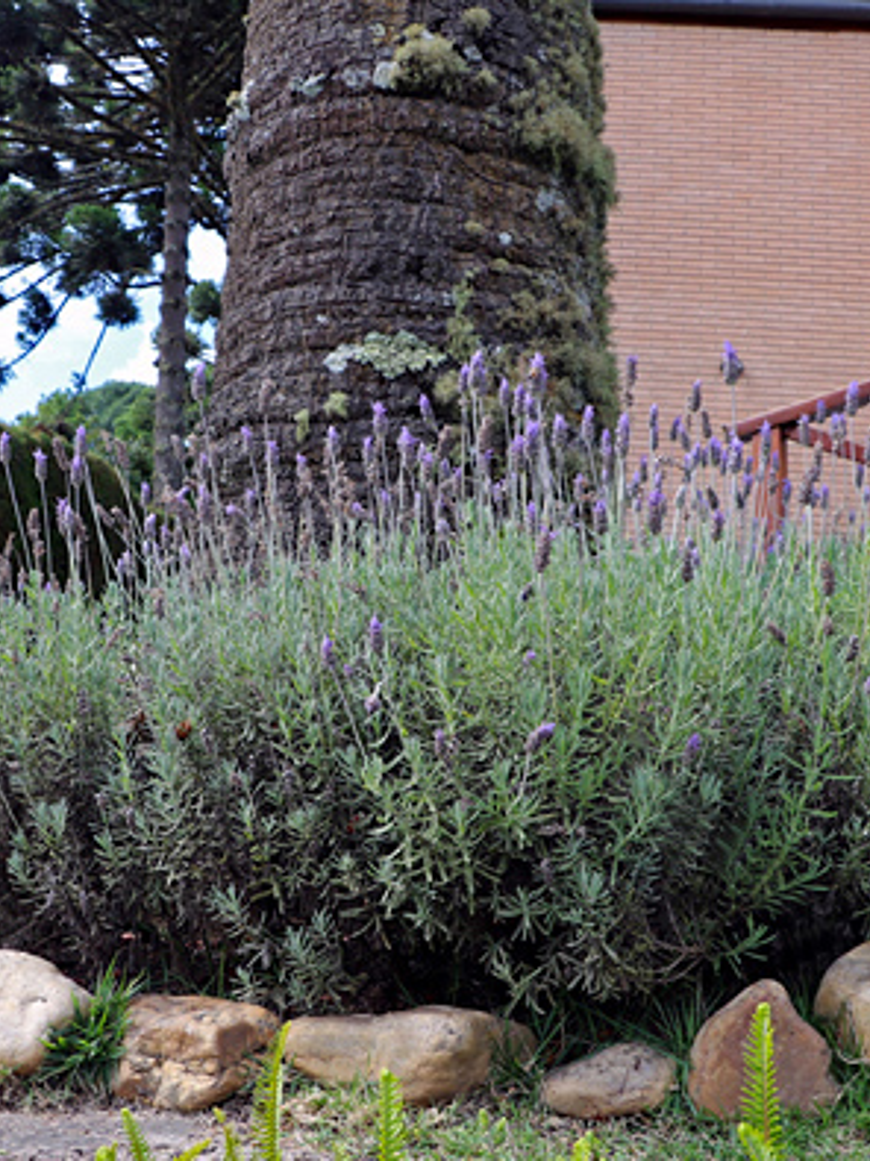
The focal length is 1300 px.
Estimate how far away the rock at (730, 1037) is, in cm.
245.9
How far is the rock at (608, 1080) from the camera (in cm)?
251.2
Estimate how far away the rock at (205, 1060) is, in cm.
261.3
